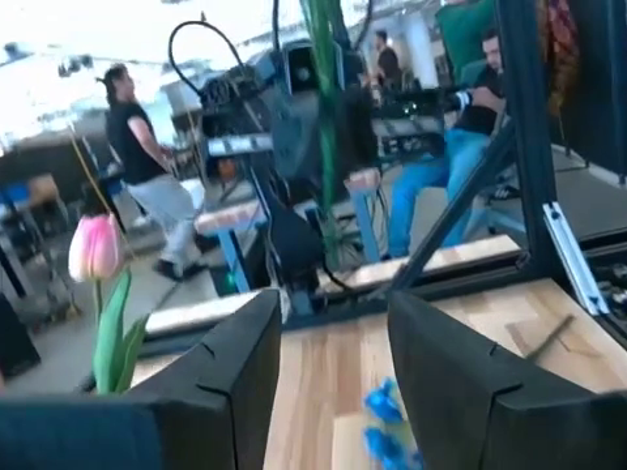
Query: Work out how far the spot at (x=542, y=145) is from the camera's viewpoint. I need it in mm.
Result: 552
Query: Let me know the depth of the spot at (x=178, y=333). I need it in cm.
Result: 75.7
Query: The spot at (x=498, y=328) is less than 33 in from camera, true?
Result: yes
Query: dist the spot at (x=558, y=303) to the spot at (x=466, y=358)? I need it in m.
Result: 0.570
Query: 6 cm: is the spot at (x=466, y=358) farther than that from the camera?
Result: yes
